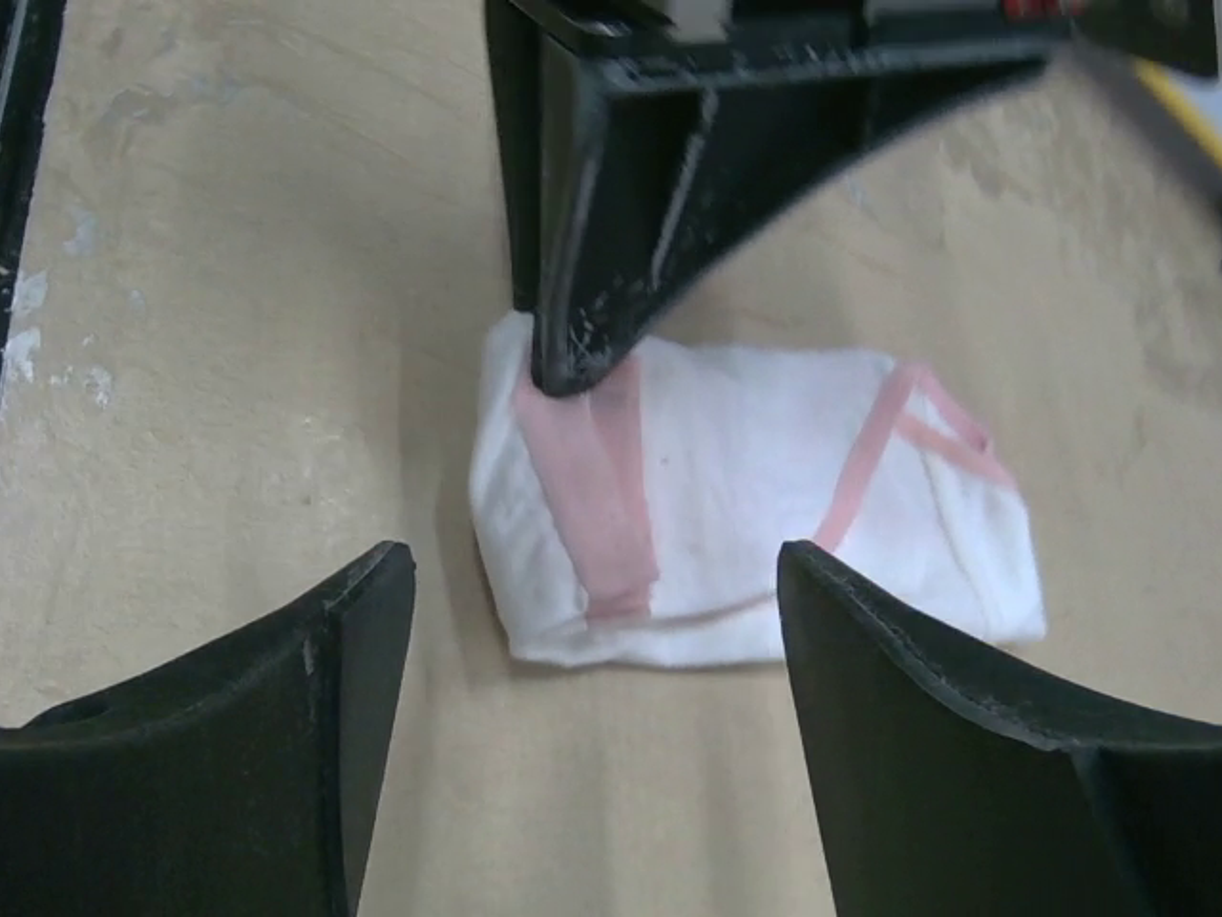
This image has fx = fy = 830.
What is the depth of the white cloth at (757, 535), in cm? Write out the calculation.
True size ≈ 9.0 cm
Edge pixels: (757, 350), (757, 660)
Size in the image = 660 - 350 = 310 px
Distance from the camera = focal length × true size / size in the image = 830 × 9.0 / 310 = 24.1 cm
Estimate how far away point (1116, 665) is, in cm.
29.1
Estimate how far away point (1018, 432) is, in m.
0.307
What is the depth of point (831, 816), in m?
0.115
